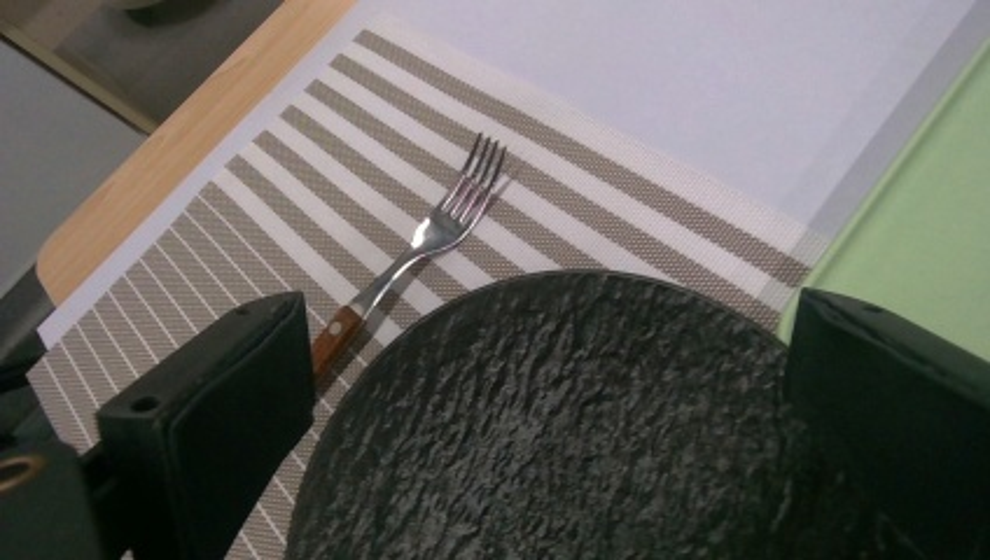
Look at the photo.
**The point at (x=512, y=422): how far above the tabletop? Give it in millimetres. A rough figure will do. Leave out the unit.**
19

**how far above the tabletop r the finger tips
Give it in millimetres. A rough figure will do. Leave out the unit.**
107

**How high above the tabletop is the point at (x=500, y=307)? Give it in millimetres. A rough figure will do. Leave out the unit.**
27

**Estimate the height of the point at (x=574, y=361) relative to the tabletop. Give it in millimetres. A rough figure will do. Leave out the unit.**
20

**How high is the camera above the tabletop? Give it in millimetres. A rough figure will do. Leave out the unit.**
212

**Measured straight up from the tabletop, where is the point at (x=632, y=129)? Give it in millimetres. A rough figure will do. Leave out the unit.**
0

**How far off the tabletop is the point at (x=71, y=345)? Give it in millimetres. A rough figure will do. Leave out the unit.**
19

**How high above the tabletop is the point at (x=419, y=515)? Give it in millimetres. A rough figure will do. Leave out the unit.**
23

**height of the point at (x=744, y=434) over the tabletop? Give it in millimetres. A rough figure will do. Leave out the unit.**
18

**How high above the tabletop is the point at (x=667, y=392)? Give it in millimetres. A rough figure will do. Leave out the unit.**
18

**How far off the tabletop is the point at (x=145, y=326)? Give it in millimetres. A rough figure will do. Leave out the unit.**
17

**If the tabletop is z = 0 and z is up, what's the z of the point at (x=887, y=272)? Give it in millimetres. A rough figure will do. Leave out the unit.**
0

